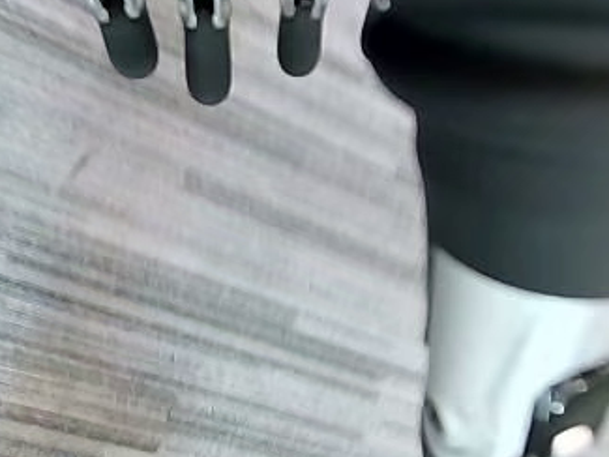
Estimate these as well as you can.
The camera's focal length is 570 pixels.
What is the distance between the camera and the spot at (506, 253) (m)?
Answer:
0.067
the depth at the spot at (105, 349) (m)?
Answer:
0.565
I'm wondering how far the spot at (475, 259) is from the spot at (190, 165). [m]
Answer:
0.534
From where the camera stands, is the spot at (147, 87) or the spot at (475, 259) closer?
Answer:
spot at (475, 259)
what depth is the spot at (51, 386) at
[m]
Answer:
0.548
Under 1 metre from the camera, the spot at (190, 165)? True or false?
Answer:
True.
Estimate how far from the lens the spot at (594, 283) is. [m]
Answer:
0.065
